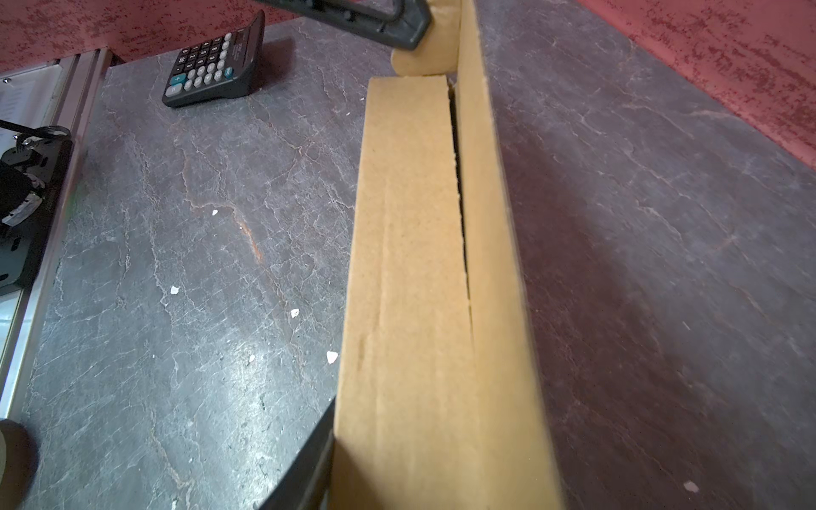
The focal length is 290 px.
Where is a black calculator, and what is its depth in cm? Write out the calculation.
Location: (213, 66)
Opposite edges: (162, 97), (259, 49)
Size in the image = √((259 − 162)² + (97 − 49)²) = 108 px
Actual size ≈ 14.1 cm
Distance from the camera = focal length × actual size ÷ size in the image = 290 × 14.1 ÷ 108 = 37.9 cm
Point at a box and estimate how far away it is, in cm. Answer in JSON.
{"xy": [443, 436], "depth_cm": 6.9}
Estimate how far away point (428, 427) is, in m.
0.07
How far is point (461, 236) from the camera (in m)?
0.10
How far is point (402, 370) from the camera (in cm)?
7.7
